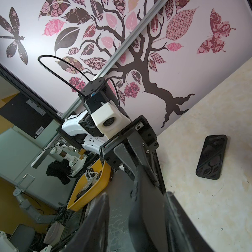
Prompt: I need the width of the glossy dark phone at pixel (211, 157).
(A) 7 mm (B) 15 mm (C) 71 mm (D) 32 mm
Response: (C)

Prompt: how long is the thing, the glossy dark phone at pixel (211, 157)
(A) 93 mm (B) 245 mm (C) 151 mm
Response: (C)

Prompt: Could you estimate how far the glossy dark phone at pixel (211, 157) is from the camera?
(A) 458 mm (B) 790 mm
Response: (A)

